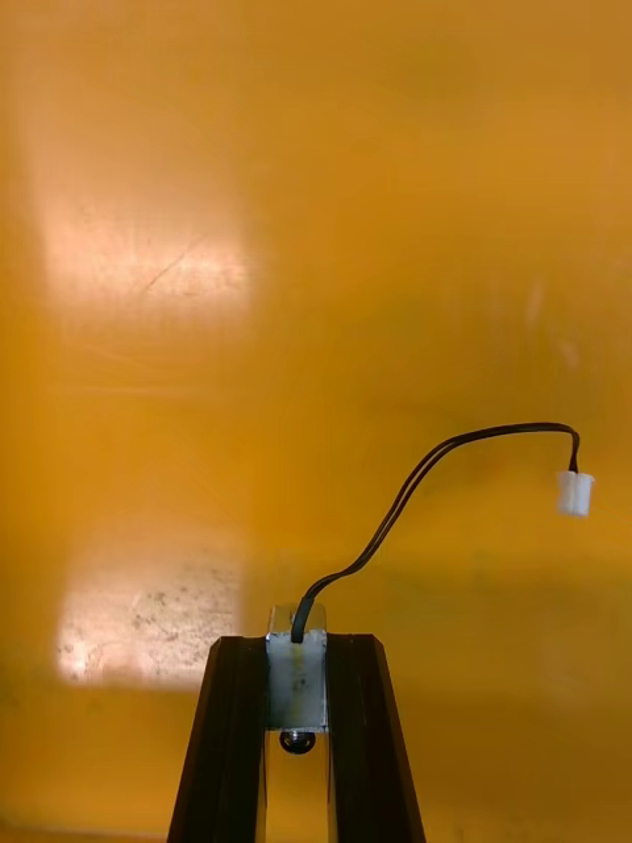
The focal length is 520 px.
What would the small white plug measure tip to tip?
around 1.0 centimeters
